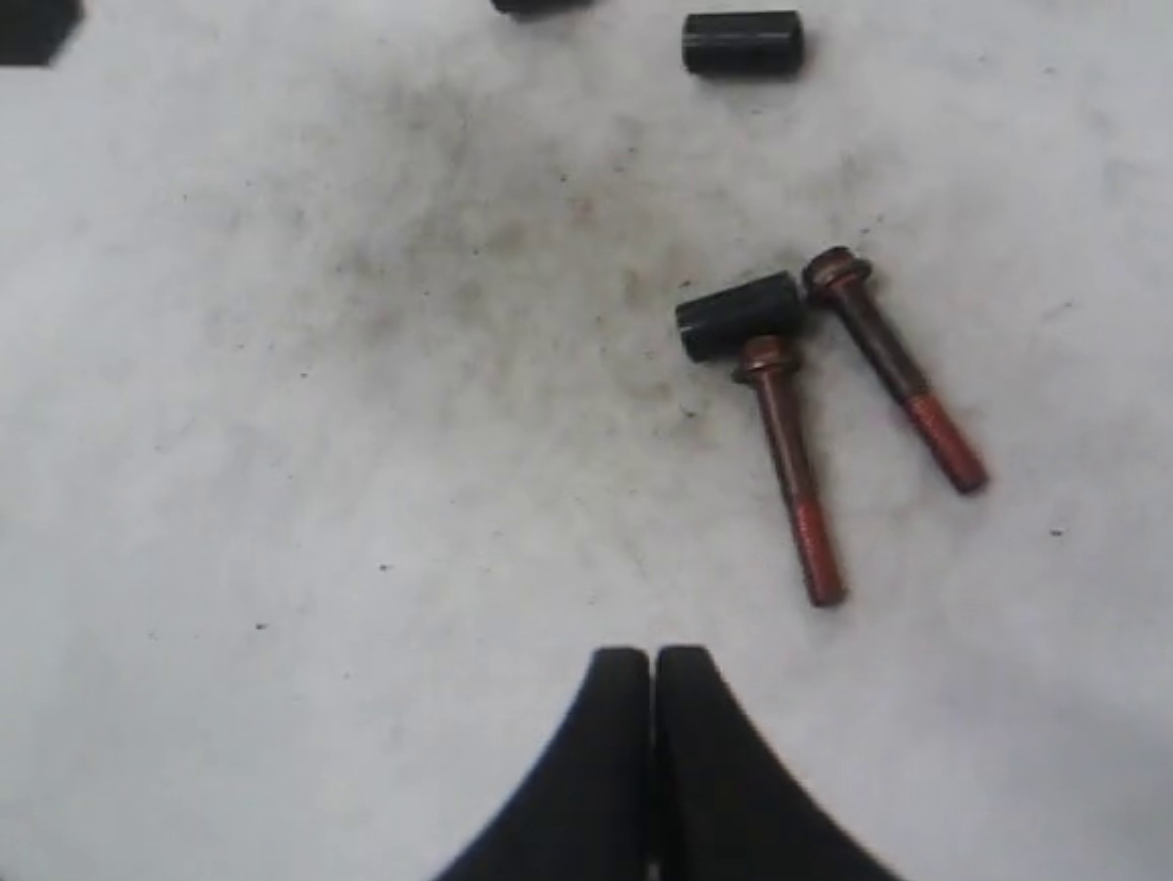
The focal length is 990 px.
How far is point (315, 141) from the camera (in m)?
0.363
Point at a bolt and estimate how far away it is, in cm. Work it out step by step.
Location: (837, 279)
Endpoints: (820, 256), (987, 474)
Size in pixels = √((987 - 820)² + (474 - 256)²) = 275 px
Real size ≈ 7.3 cm
Distance = focal length · real size / size in pixels = 990 · 7.3 / 275 = 26.3 cm
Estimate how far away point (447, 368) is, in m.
0.324
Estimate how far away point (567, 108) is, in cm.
33.1
